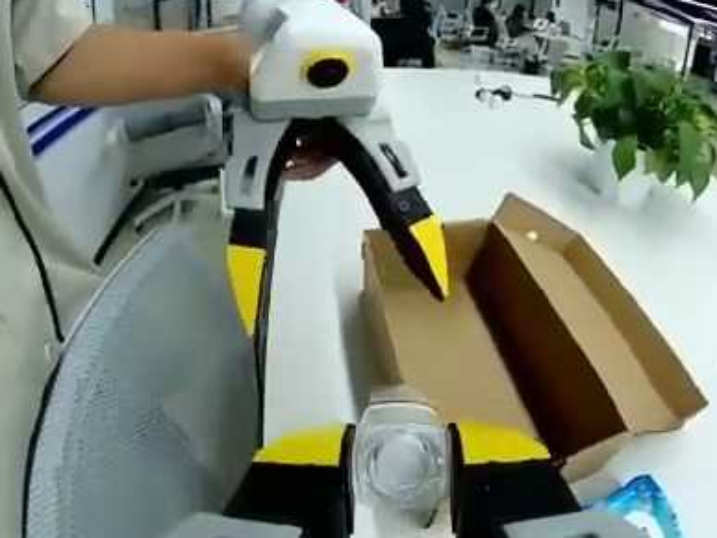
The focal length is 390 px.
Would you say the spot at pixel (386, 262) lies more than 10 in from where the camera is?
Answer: Yes.
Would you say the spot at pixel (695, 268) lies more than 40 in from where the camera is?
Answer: No.
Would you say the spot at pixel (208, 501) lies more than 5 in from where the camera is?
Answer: Yes.
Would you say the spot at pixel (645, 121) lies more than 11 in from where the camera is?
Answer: Yes.
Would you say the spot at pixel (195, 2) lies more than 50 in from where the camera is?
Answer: Yes.
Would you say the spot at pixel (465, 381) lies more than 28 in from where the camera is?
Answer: No.
